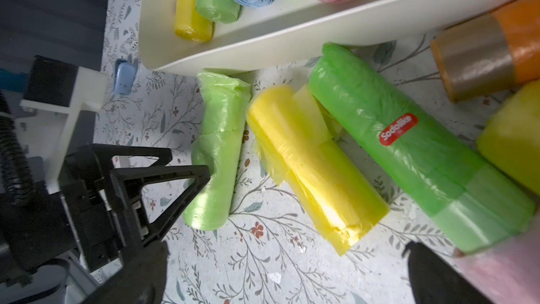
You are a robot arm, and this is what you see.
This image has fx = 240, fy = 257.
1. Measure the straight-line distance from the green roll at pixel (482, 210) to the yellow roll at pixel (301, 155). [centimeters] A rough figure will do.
11
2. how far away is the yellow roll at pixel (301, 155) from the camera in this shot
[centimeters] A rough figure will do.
18
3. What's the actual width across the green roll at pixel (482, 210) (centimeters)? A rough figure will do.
4
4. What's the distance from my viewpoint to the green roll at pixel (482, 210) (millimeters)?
124
